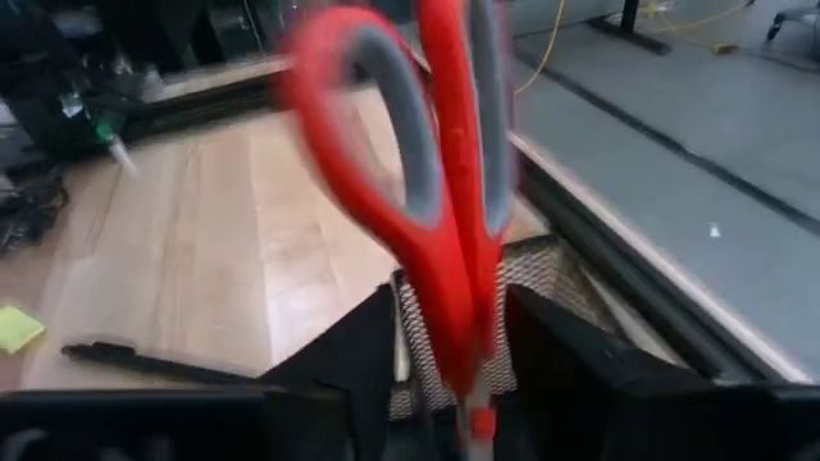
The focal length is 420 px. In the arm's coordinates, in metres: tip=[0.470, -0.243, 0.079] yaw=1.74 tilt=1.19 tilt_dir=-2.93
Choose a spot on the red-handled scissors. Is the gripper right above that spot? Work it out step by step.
Red-handled scissors: at (436, 192)
Spot straight below the gripper: (458, 301)
Offset right in the picture ≈ -0.003 m
Offset up in the picture ≈ 0.001 m
Picture right, in the arm's axes = (cos(yaw), sin(yaw)) = (cos(1.74), sin(1.74)) = (-0.168, 0.986)
Picture up, in the arm's axes = (-sin(yaw), cos(yaw)) = (-0.986, -0.168)
Move = offset right · picture right + offset up · picture up = -0.003 · (-0.168, 0.986) + 0.001 · (-0.986, -0.168) = (0.000, -0.003) m
Target = tip + move = (0.470, -0.243) + (0.000, -0.003) = (0.470, -0.246) m
Distance to move = √(0.000² + (-0.003)²) = 0.003 m
Lined up (within 0.02 m)? 0.003 < 0.02, so yes
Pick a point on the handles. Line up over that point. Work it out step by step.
Handles: at (456, 339)
Spot straight below the gripper: (458, 301)
Offset right in the picture ≈ -0.001 m
Offset up in the picture ≈ -0.016 m
Picture right, in the arm's axes = (cos(yaw), sin(yaw)) = (cos(1.74), sin(1.74)) = (-0.168, 0.986)
Picture up, in the arm's axes = (-sin(yaw), cos(yaw)) = (-0.986, -0.168)
Move = offset right · picture right + offset up · picture up = -0.001 · (-0.168, 0.986) + (-0.016) · (-0.986, -0.168) = (0.016, 0.002) m
Target = tip + move = (0.470, -0.243) + (0.016, 0.002) = (0.486, -0.241) m
Distance to move = √(0.016² + 0.002²) = 0.016 m
Lined up to begin with (within 0.02 m)? 0.016 < 0.02, so yes
